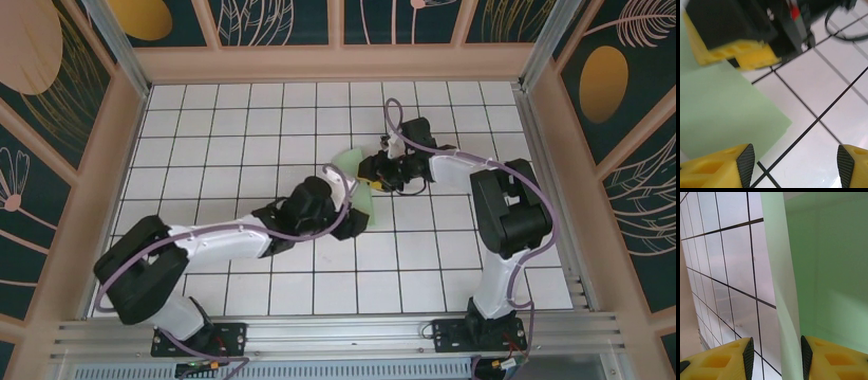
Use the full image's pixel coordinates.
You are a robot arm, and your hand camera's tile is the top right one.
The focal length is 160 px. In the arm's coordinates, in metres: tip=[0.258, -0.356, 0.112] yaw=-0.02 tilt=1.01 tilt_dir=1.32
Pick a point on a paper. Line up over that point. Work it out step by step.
Paper: pixel (720, 106)
Where the gripper would land: (765, 165)
Gap right in the image ≈ -0.062 m
Gap up in the image ≈ 0.066 m
Image right, in the arm's axes = (cos(yaw), sin(yaw)) = (cos(-0.02), sin(-0.02)) = (1.000, -0.020)
Image up, in the arm's axes = (-sin(yaw), cos(yaw)) = (0.020, 1.000)
Move = gap right · image right + gap up · image up = -0.062 · (1.000, -0.020) + 0.066 · (0.020, 1.000) = (-0.061, 0.067) m
Target = tip + move = (0.258, -0.356) + (-0.061, 0.067) = (0.197, -0.289) m
Length of the move = √((-0.061)² + 0.067²) = 0.091 m
Lined up already (within 0.02 m)? 0.091 ≥ 0.02, so no
